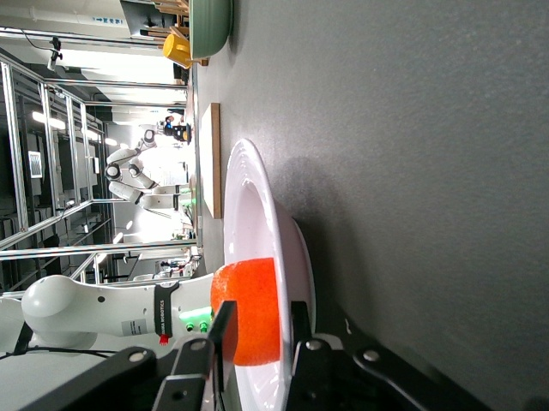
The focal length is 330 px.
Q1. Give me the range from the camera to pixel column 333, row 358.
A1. About 4.5 in from the camera.

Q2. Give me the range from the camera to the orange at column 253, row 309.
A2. About 7.4 in from the camera.

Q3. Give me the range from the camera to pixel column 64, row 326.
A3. About 26.2 in from the camera.

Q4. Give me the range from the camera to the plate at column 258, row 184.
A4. About 7.4 in from the camera.

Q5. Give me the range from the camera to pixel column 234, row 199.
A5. About 11.3 in from the camera.

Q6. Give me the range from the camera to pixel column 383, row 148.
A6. About 5.1 in from the camera.

